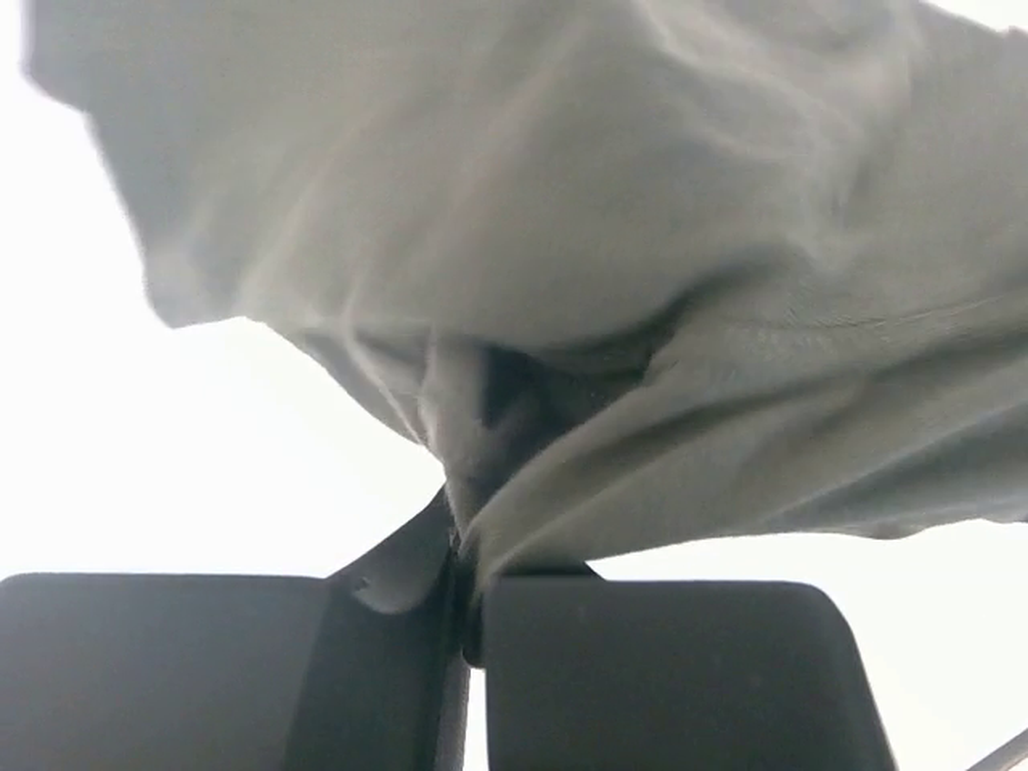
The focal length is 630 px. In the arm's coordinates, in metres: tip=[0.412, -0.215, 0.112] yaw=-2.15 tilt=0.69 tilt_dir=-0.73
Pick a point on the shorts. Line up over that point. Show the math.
Shorts: pixel (643, 289)
Where the gripper would land: (466, 379)
Error right in the image ~ 0.026 m
Error up in the image ~ 0.042 m
Image right, in the arm's axes = (cos(yaw), sin(yaw)) = (cos(-2.15), sin(-2.15)) = (-0.547, -0.837)
Image up, in the arm's axes = (-sin(yaw), cos(yaw)) = (0.837, -0.547)
Move = error right * image right + error up * image up = 0.026 * (-0.547, -0.837) + 0.042 * (0.837, -0.547) = (0.021, -0.045) m
Target = tip + move = (0.412, -0.215) + (0.021, -0.045) = (0.433, -0.260) m
Length of the move = sqrt(0.021**2 + (-0.045)**2) = 0.050 m
Lined up before the move (within 0.02 m)? 0.050 >= 0.02, so no
